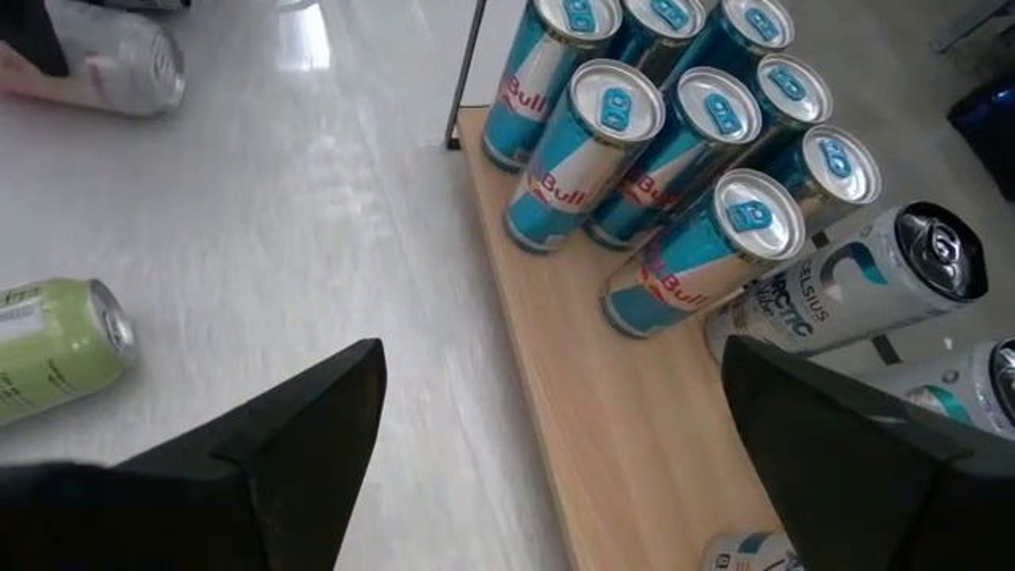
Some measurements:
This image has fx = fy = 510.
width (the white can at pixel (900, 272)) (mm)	53
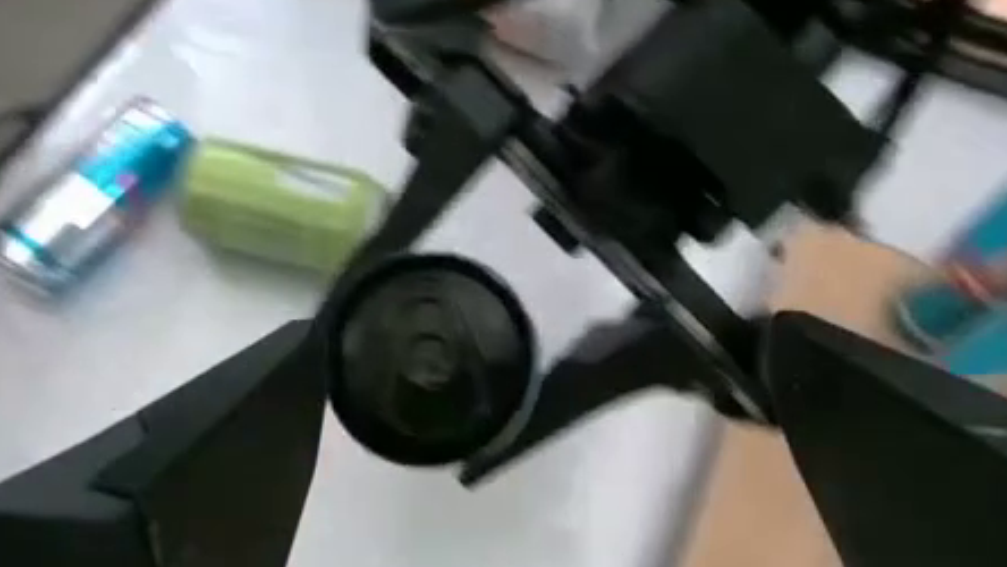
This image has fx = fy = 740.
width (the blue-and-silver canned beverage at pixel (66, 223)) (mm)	53
